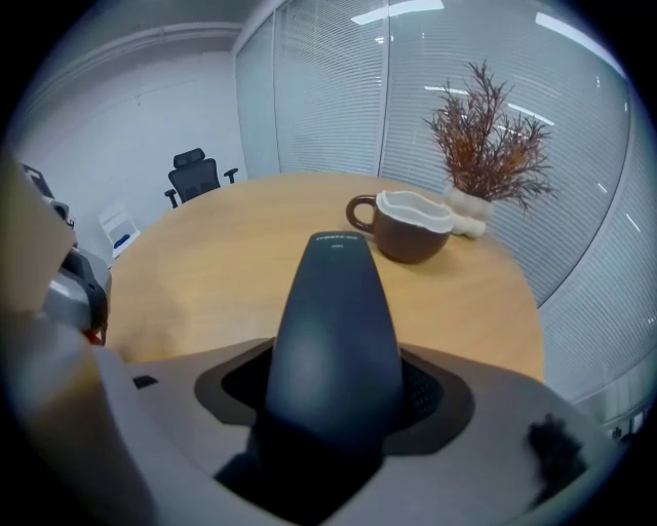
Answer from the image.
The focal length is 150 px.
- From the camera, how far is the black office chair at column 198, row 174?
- 1.08 m
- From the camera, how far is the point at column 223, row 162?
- 1.58 m
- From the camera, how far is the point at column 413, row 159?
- 0.58 m
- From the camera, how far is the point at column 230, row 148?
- 1.53 m
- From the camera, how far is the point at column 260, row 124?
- 1.15 m
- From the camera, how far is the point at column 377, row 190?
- 0.44 m
